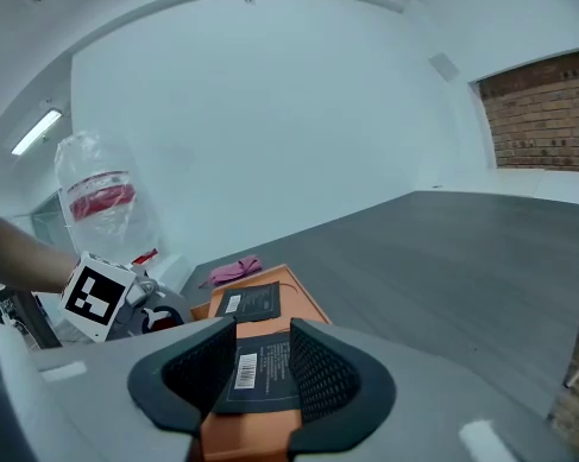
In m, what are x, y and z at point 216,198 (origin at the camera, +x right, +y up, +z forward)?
(-0.270, 0.123, 0.637)

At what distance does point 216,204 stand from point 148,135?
1.300 ft

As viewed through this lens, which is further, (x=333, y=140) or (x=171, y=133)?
(x=333, y=140)

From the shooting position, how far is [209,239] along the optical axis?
2.154 ft

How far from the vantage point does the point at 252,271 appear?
1.572 feet

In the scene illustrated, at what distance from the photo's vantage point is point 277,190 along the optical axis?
68.9 centimetres

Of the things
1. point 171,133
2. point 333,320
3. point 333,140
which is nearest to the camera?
point 333,320

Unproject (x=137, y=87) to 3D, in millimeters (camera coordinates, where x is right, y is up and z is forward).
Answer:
(-600, 603, 462)

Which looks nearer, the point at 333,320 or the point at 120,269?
the point at 120,269

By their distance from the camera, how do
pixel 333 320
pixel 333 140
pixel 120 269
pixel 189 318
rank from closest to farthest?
1. pixel 120 269
2. pixel 189 318
3. pixel 333 320
4. pixel 333 140

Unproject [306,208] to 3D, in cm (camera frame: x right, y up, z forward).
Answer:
(6.8, 9.2, 73.0)

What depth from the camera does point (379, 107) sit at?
2.400 feet

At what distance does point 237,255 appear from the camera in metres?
0.659

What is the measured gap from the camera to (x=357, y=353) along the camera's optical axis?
2.70 inches

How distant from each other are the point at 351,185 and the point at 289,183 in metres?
0.276

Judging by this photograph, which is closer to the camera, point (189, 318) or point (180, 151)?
point (189, 318)

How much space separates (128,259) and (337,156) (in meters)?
0.818

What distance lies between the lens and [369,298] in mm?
269

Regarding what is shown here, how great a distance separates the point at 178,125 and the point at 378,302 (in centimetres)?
80.4

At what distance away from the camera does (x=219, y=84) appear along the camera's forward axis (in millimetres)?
556

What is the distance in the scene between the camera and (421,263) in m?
0.308

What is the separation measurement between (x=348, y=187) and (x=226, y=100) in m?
0.609

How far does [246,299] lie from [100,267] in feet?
0.592
